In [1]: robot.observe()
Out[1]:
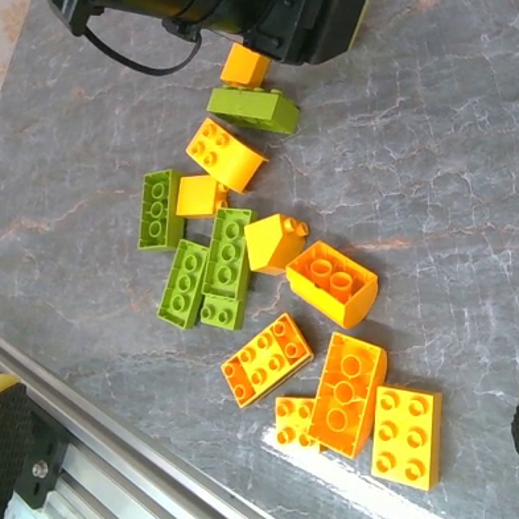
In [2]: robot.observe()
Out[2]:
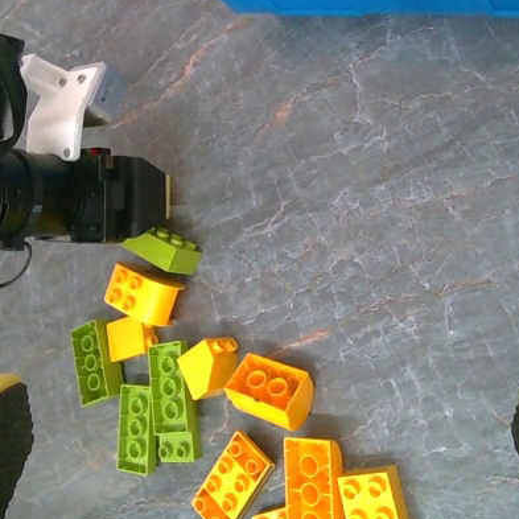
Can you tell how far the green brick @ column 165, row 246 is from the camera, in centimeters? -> Around 39.1 centimeters
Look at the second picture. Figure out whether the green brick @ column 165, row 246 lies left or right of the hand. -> Left
